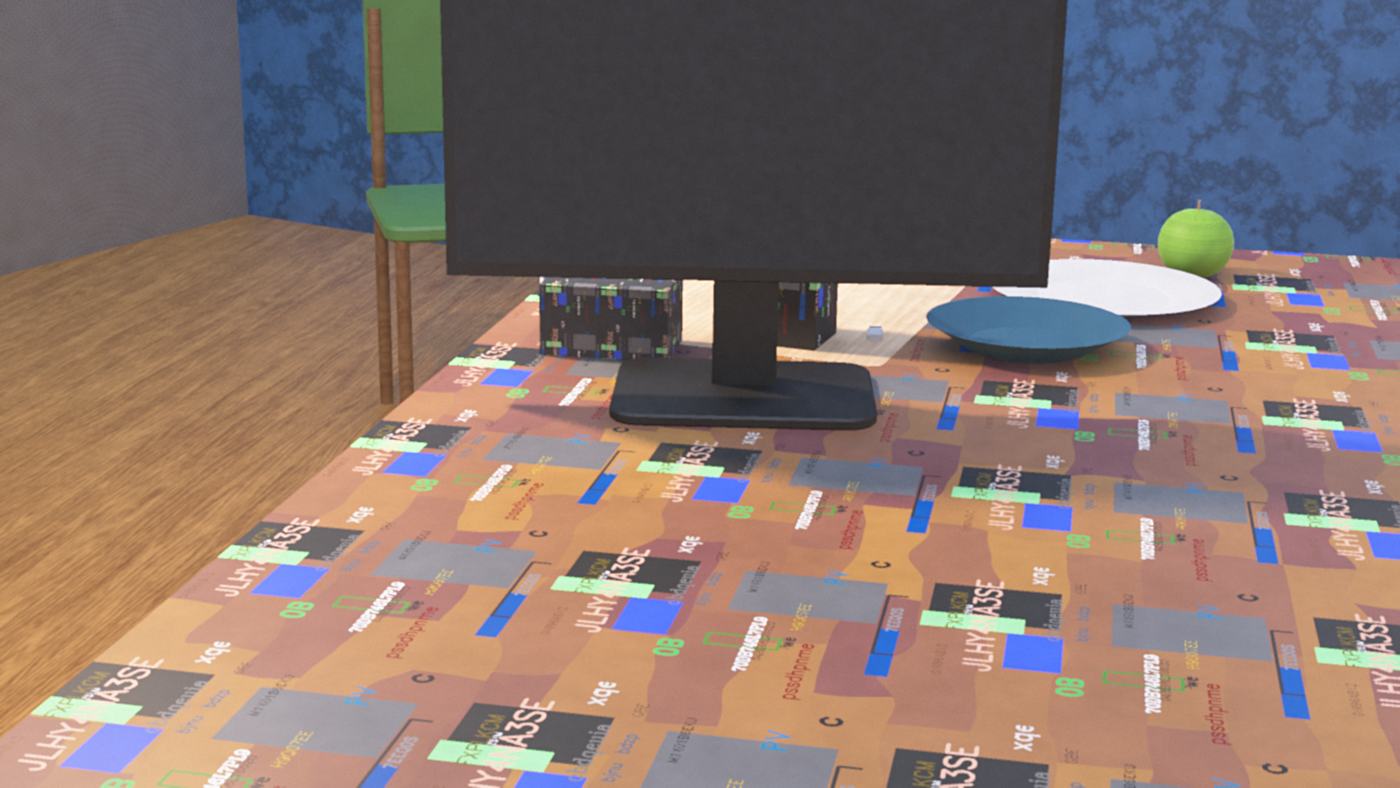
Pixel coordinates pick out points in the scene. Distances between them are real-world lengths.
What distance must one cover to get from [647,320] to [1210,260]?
67.1 centimetres

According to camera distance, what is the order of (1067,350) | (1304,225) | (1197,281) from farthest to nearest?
(1304,225) → (1197,281) → (1067,350)

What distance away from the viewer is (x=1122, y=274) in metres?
2.075

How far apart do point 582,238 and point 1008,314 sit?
0.485 m

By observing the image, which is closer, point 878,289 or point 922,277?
point 922,277

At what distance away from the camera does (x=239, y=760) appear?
102.9 centimetres

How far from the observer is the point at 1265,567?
131.0 cm

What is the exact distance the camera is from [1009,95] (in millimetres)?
1575

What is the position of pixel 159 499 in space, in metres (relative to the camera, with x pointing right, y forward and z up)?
(-0.979, 3.541, -0.191)

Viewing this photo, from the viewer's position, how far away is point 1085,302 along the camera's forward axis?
1978 millimetres

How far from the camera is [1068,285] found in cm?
204.6

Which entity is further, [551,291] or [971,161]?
[551,291]

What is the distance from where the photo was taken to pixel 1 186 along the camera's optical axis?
16.690 ft

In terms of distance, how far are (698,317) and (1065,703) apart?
86.8cm

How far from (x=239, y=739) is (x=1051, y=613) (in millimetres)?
505

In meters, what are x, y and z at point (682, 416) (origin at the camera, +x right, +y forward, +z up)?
(-0.014, 1.580, -0.018)

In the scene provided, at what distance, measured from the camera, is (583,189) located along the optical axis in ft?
5.277
